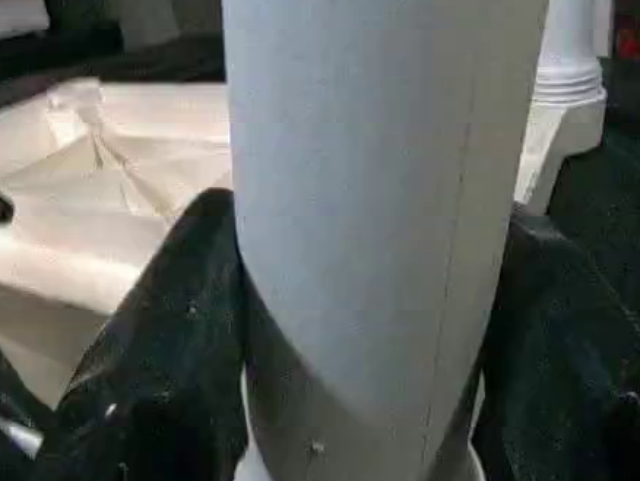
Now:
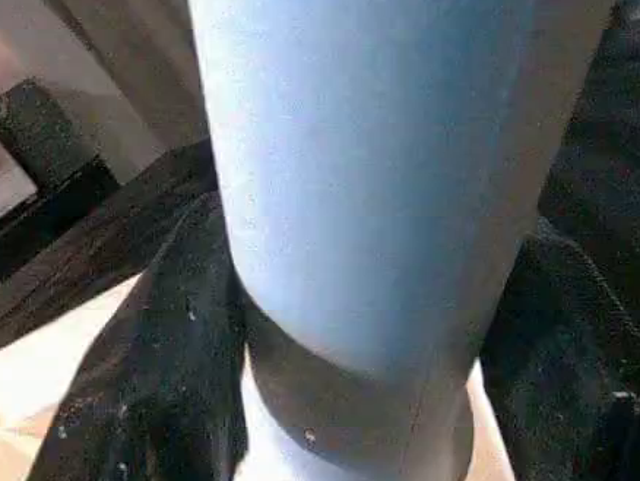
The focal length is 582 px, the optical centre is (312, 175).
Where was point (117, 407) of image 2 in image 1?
on the gripper
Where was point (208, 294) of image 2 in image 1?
on the gripper
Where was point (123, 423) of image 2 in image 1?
on the gripper
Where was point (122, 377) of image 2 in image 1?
on the gripper
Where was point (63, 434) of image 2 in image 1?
on the gripper
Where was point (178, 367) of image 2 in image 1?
on the gripper
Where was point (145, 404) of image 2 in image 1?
on the gripper
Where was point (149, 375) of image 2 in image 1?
on the gripper
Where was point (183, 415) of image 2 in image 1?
on the gripper
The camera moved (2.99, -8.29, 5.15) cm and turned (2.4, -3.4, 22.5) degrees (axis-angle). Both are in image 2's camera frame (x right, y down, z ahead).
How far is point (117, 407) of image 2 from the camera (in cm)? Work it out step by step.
In image 1: it moves with the camera, so can't triangulate
Depth: about 6.0 cm
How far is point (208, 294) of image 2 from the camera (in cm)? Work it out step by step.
In image 1: it moves with the camera, so can't triangulate
Depth: about 7.6 cm
